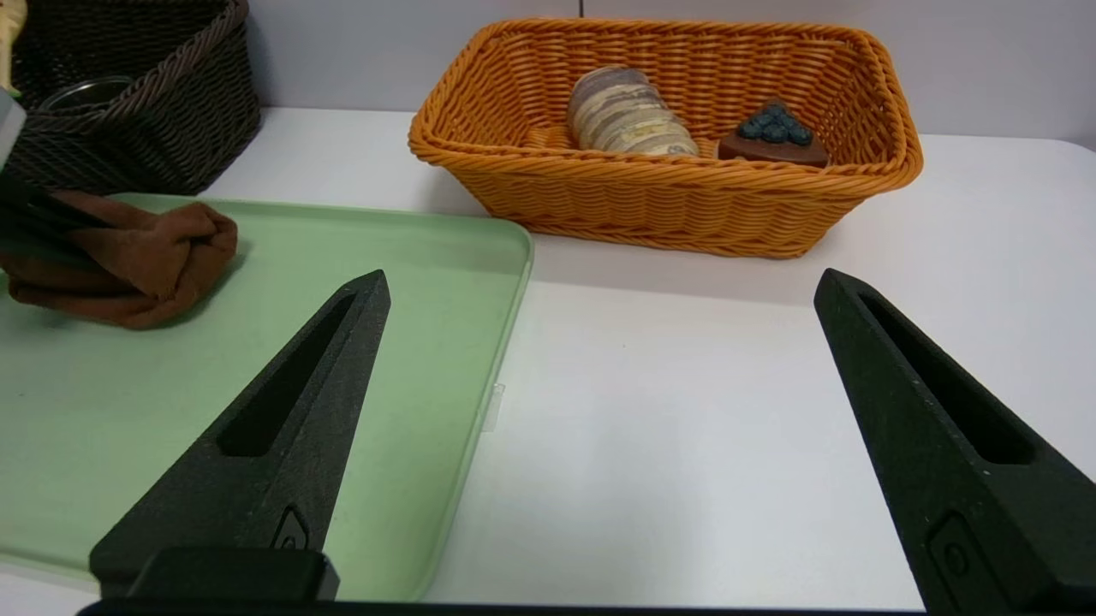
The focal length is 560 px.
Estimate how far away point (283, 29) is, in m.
0.509
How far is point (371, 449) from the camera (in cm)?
29.7
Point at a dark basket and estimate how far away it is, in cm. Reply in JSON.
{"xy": [196, 129], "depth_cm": 45.6}
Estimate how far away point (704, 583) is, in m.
0.243
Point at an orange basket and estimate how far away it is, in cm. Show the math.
Pixel: (668, 198)
Edges: (409, 131), (920, 144)
Size in the image = sqrt((920 - 409)**2 + (144 - 131)**2) = 511 px
Real size ~ 29.5 cm
Depth = focal length * real size / size in the image = 560 * 29.5 / 511 = 32.3 cm
